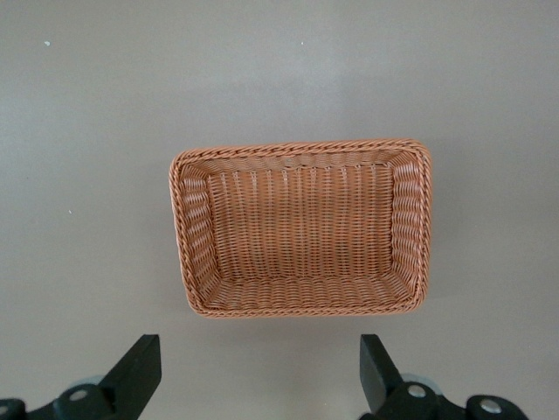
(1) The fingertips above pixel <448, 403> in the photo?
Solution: Yes.
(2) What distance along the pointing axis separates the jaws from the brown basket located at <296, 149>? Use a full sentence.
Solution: Depth-wise, along the approach, the brown basket located at <296, 149> lies in front of the fingers by 28.0 cm.
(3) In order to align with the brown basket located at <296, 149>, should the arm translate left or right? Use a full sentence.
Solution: In this image, the brown basket located at <296, 149> sits on the gripper's right.
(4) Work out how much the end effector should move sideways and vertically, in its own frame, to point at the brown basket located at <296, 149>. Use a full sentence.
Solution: To center the brown basket located at <296, 149> on the tool axis, the gripper moves 2.8 cm right and 12.0 cm up.
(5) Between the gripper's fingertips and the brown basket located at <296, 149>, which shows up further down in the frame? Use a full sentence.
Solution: The gripper's fingertips are further down in the frame.
